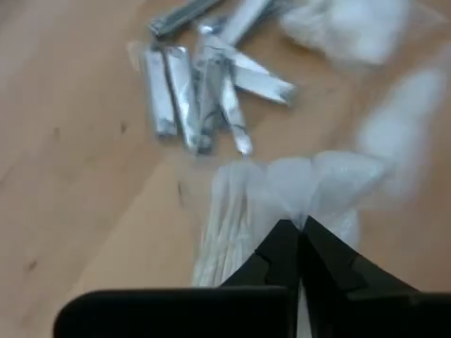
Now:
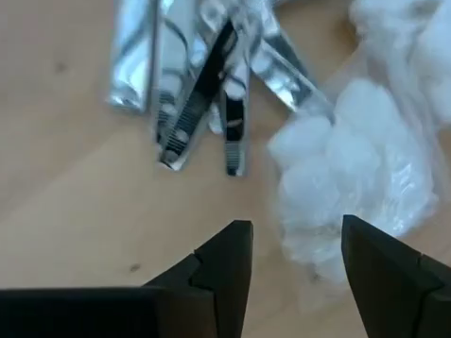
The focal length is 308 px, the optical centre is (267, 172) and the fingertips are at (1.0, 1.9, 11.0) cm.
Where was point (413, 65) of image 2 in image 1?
[333, 41]
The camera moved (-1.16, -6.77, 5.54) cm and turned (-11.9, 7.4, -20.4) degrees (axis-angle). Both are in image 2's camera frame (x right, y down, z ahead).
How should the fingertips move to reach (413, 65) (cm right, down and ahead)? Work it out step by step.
In image 1: (333, 41)
Lens distortion: small
Without the rotation = (333, 41) rotated by (11.9, -7.4, 20.4) degrees = (354, -8)
Parallax in y = -8 - 65 = -73 px
Pixels from centre = -8 - 172 = -180 px
Depth = (focal length * move down - pixels from centre * move ahead) / parallax = (308 * (-6.77) - (-180) * 5.54) / (-73) = (-2085.16 - (-997.2)) / (-73) = -1087.96 / (-73) = 14.9 cm
Right of the camera = (x - centre x) * depth / focal length = (413 - 267) * 14.9 / 308 = 7.1 cm
Down from the camera = (y - centre y) * depth / focal length = (65 - 172) * 14.9 / 308 = -5.2 cm
From the fingertips = (right, down, depth) - fingertips = (7.1, -5.2, 14.9) - (1.0, 1.9, 11.0) = (6.1, -7.1, 3.9) cm
Would the fingertips close on that exact spot? no
